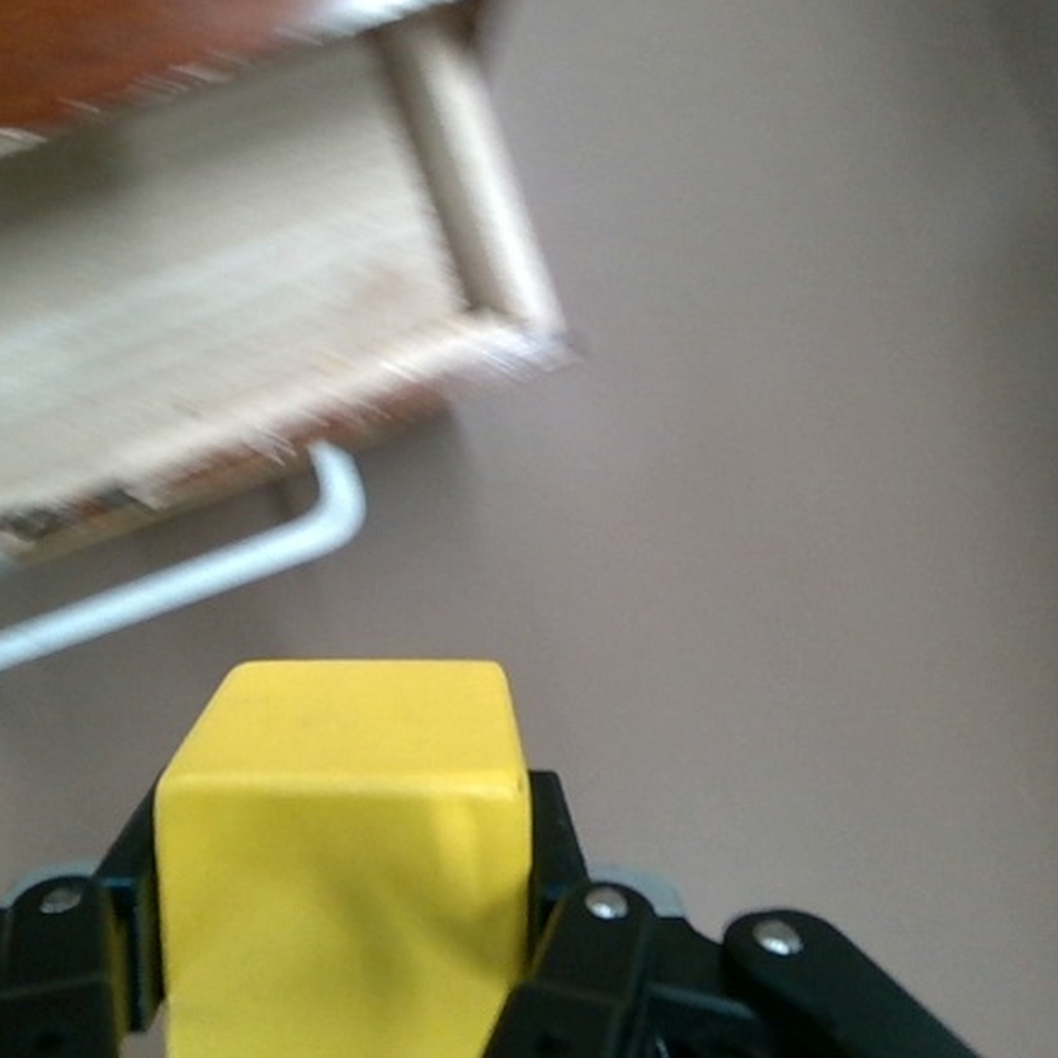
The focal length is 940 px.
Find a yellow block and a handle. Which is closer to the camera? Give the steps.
Yellow block: pixel (342, 802), depth ≈ 12.8 cm
Handle: pixel (332, 524), depth ≈ 44.5 cm
Depths: 12.8 < 44.5
Answer: yellow block
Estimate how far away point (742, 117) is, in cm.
48.0
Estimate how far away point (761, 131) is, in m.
0.481
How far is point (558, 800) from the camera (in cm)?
14.4
